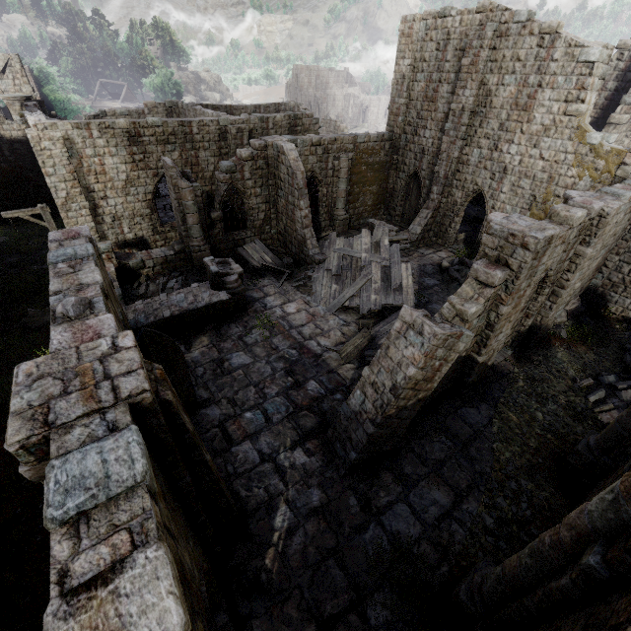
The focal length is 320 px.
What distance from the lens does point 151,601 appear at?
6.98 feet

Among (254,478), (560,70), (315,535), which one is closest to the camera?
(315,535)

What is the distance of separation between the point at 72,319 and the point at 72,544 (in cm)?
324

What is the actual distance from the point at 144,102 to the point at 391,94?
1825cm

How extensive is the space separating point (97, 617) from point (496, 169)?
21641 mm

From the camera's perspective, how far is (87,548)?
242cm

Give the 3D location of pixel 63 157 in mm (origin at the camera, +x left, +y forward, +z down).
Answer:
(12276, 15375, -7712)

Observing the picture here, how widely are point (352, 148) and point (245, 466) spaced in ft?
63.8

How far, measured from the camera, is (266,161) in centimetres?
1769

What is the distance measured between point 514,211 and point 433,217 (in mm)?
4759

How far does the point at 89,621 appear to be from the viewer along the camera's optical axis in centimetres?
205

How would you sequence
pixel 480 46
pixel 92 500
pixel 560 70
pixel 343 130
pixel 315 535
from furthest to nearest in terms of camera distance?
pixel 343 130 → pixel 480 46 → pixel 560 70 → pixel 315 535 → pixel 92 500

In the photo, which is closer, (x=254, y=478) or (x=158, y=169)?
(x=254, y=478)

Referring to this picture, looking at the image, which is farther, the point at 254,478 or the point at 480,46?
the point at 480,46

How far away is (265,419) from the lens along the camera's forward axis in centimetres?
1023

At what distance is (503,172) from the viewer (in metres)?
17.2

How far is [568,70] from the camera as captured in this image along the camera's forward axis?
13797 mm

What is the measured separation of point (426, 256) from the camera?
66.1 feet

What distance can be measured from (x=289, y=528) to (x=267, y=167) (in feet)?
56.2

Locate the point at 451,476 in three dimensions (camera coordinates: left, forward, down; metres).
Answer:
(-3.86, 8.99, 4.59)

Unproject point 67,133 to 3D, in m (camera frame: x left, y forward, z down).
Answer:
(11.99, 15.26, -8.80)

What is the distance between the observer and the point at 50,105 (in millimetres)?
45750

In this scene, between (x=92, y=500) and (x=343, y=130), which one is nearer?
(x=92, y=500)
